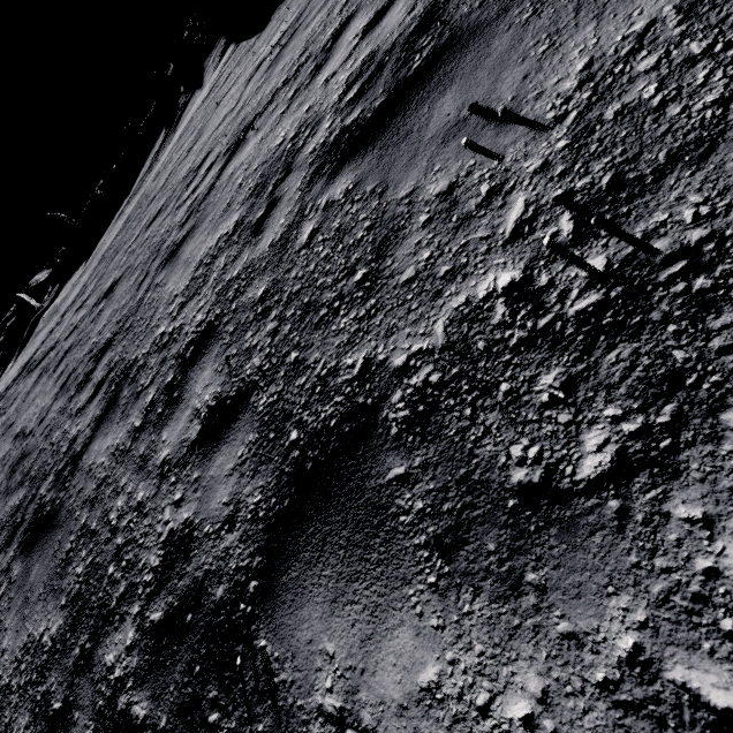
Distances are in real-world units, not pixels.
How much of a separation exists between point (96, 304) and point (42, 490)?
18.0 ft

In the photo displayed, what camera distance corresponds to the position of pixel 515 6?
207 centimetres

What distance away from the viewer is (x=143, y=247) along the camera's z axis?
7936 millimetres

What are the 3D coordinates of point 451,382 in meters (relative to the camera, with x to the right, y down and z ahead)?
(0.33, 0.06, 1.45)

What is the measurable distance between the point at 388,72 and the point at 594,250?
257 centimetres

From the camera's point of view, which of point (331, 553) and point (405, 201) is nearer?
point (331, 553)

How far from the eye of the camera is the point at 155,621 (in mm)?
2173

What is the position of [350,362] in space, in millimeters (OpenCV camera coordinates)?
(-79, -19, 1881)

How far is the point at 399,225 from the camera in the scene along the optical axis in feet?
6.68

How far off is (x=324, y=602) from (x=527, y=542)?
85 cm

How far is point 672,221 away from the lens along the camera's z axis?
3.70 feet

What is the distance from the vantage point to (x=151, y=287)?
575 cm

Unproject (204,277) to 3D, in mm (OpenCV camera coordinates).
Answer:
(-1770, -975, 4042)

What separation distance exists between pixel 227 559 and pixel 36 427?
27.3 feet

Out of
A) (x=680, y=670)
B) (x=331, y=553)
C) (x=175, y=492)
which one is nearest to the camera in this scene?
(x=680, y=670)

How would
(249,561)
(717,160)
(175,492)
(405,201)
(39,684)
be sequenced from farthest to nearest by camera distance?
1. (39,684)
2. (175,492)
3. (405,201)
4. (249,561)
5. (717,160)

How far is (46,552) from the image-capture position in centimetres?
397

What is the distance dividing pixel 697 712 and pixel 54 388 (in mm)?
10506

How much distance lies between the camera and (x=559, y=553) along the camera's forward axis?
1012 millimetres

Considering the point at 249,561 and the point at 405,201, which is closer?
the point at 249,561

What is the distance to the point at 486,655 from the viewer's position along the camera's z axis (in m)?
1.04

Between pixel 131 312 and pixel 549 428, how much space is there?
6.60 m

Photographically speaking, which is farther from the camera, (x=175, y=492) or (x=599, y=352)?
(x=175, y=492)
